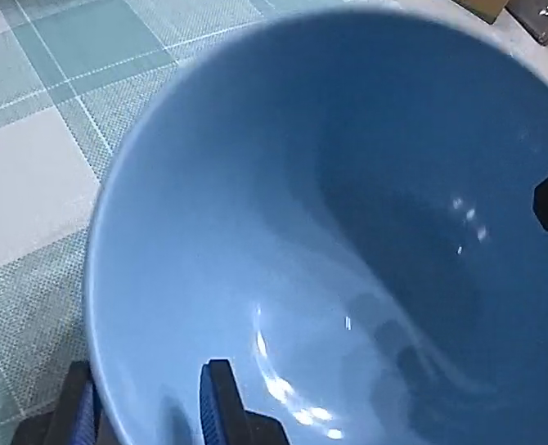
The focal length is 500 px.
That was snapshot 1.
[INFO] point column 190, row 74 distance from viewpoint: 134 mm.
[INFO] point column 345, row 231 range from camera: 199 mm.
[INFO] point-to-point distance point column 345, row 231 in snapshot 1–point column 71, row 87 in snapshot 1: 161 mm.
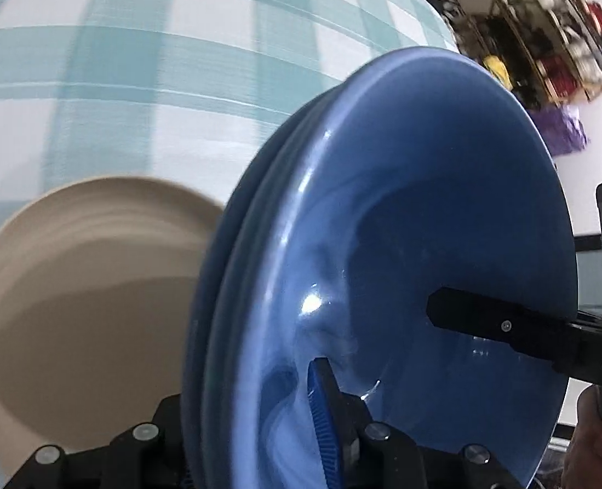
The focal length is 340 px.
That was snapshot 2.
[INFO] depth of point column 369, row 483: 59 mm.
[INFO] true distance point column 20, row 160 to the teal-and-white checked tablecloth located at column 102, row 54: 95 mm.
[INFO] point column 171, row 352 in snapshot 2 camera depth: 172 mm.
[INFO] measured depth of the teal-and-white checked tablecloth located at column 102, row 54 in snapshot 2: 178 mm.
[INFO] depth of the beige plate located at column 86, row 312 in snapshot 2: 150 mm.
